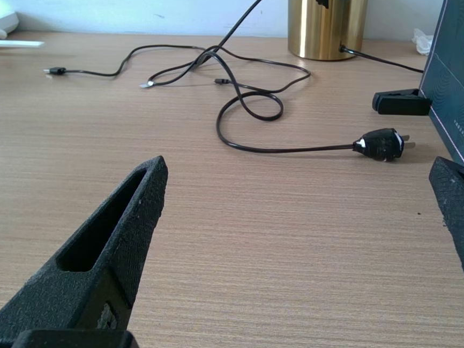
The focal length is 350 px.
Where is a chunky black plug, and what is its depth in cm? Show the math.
Location: (381, 145)
Edge pixels: (383, 128), (383, 160)
Span in pixels = 160 − 128 = 32 px
Real span ≈ 2.8 cm
Depth = focal length × real span / span in pixels = 350 × 2.8 / 32 = 30.6 cm
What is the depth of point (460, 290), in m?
0.209
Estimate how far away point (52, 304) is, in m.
0.065
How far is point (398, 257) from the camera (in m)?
0.230
